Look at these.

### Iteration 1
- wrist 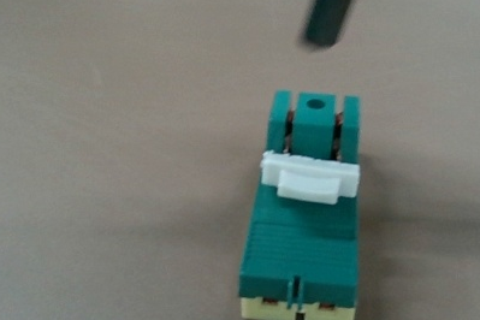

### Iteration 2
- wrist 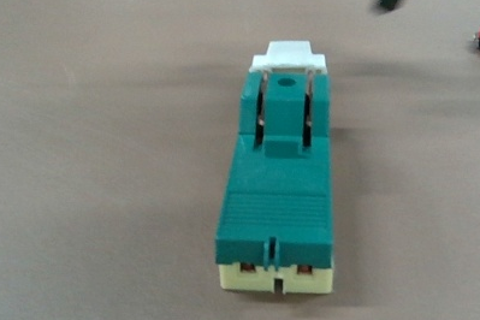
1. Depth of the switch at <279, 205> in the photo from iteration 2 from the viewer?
0.179 m
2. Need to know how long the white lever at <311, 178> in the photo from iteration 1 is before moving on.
0.037 m
